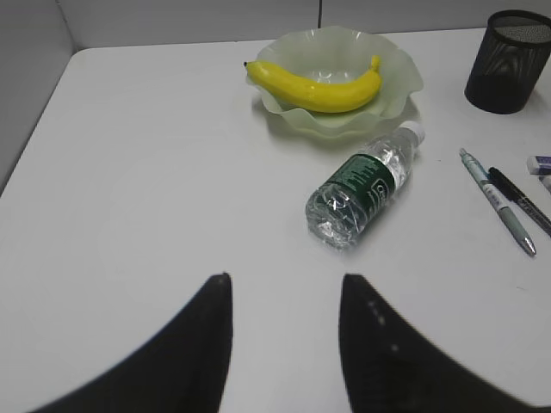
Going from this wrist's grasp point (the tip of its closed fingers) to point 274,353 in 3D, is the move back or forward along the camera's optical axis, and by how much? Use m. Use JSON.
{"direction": "forward", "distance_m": 0.231}

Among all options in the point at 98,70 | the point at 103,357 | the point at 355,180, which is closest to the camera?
the point at 103,357

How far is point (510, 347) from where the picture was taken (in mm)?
351

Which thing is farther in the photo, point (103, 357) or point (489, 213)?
point (489, 213)

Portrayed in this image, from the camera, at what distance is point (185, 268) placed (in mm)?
406

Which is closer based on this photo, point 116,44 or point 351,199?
point 351,199

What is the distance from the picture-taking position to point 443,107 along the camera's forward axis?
56.3cm

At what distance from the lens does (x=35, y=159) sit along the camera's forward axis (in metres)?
0.52

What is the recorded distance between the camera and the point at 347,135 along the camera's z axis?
0.52 meters

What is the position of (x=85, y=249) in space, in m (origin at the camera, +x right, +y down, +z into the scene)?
(-0.190, 0.058, 0.426)

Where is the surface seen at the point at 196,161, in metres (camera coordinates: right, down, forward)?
(-0.094, -0.035, 0.506)

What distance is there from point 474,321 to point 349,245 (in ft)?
0.41

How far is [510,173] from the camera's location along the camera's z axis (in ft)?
1.58

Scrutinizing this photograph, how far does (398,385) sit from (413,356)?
0.01m

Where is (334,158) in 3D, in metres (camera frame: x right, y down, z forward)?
(0.070, -0.038, 0.503)

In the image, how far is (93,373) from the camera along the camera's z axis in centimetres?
34.4

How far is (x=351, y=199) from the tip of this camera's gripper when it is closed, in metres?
0.28

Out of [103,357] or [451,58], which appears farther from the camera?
[451,58]

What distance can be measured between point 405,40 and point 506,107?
0.21 m

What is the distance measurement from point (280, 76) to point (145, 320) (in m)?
0.32

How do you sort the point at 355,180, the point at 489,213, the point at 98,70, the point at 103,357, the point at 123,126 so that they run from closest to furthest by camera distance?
1. the point at 103,357
2. the point at 355,180
3. the point at 489,213
4. the point at 123,126
5. the point at 98,70

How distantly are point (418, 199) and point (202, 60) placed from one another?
392 mm

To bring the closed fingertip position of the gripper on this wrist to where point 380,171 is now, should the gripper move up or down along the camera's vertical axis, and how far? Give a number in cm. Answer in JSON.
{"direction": "up", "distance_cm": 5.1}

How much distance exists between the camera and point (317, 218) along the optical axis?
41.4cm

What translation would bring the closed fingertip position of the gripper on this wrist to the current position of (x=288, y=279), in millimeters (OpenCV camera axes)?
(10, 51, 276)

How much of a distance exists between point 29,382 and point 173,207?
198mm

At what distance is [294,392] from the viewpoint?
33.0 centimetres
